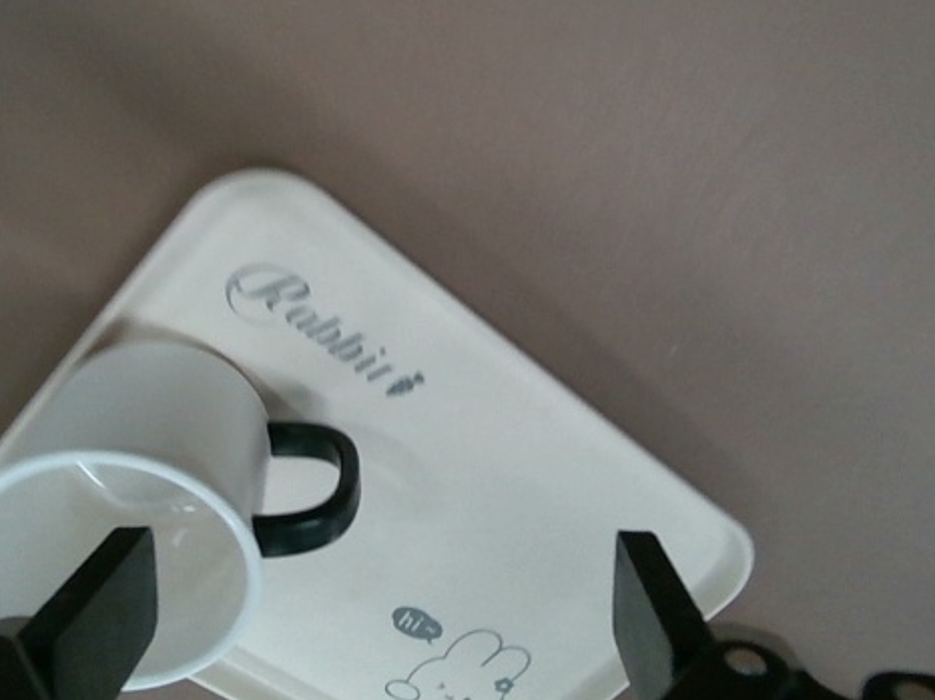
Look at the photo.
In gripper coordinates, the offset from the fingertips to the cup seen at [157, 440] is 7.7 centimeters left, 0.4 centimeters up and 8.2 centimeters forward.
